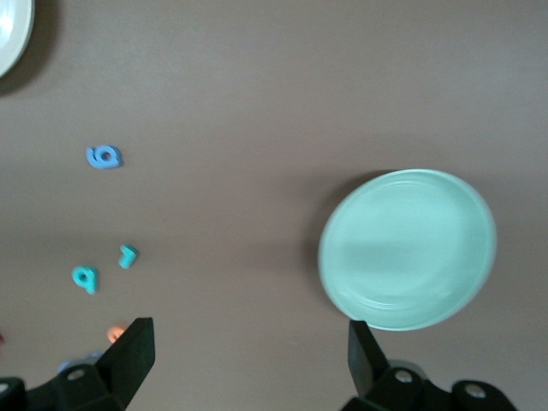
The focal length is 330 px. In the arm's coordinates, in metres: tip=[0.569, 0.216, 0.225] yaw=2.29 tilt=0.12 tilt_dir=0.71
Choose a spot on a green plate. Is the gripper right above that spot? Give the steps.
Green plate: at (406, 256)
Where the gripper would land: (265, 212)
Offset right in the picture: about 0.169 m
Offset up in the picture: about -0.055 m
Picture right, in the arm's axes = (cos(yaw), sin(yaw)) = (cos(2.29), sin(2.29)) = (-0.659, 0.752)
Picture up, in the arm's axes = (-sin(yaw), cos(yaw)) = (-0.752, -0.659)
Move = offset right * picture right + offset up * picture up = 0.169 * (-0.659, 0.752) + (-0.055) * (-0.752, -0.659) = (-0.070, 0.163) m
Goal = tip + move = (0.569, 0.216) + (-0.070, 0.163) = (0.499, 0.379) m
Distance to move = sqrt((-0.070)^2 + 0.163^2) = 0.177 m
Lined up (within 0.02 m)? 0.177 >= 0.02, so no
